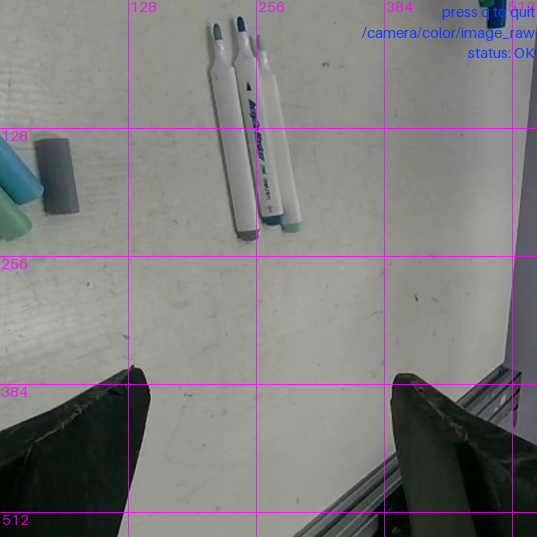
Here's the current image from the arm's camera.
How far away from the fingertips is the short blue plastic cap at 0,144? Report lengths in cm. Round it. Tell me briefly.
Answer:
Estimated at 14 cm.
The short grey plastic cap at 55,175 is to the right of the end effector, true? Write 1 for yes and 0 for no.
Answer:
0
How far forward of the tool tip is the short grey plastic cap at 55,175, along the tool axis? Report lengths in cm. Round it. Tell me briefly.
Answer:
I'd say 10 cm.
